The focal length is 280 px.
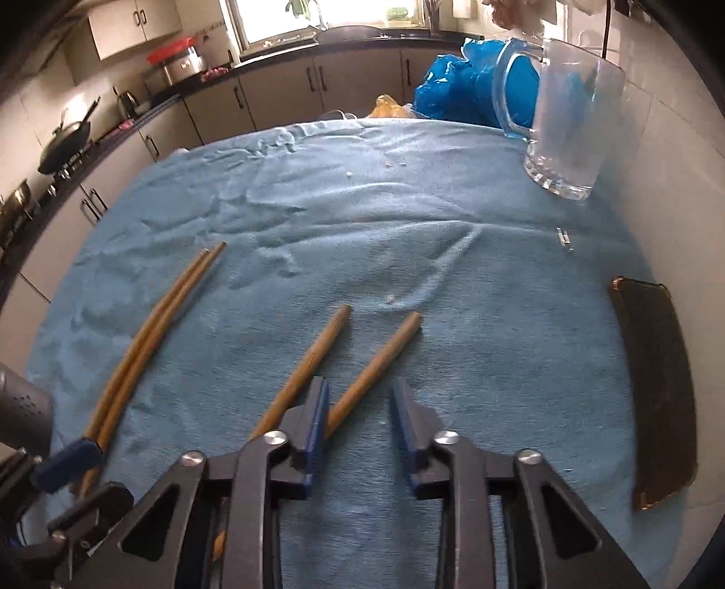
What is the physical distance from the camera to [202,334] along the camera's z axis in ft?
0.505

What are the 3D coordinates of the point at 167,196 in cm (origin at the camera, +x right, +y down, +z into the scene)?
(-23.4, -14.4, 26.1)

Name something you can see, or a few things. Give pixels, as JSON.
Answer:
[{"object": "glass mug", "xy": [571, 123]}, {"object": "dark flat case", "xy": [653, 385]}]

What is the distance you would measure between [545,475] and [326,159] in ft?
0.927

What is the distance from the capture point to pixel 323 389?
110 millimetres

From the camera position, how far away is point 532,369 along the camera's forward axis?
0.403 feet

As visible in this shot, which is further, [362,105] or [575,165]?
[362,105]

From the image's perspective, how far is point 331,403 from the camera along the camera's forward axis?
12.7 cm

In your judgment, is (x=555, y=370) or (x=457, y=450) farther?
(x=555, y=370)

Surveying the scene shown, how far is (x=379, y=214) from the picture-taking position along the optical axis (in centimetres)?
18.9

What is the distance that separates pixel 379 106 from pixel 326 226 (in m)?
0.532

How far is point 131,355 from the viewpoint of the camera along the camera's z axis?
14.4 centimetres

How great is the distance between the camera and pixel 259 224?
200mm

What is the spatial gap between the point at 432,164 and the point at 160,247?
0.264 m

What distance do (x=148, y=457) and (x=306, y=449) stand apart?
0.126 metres

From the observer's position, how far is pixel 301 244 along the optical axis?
0.182m

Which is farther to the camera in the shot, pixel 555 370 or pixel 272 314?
pixel 272 314

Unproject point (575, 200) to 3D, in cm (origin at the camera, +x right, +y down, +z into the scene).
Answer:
(20.9, -10.8, 18.9)
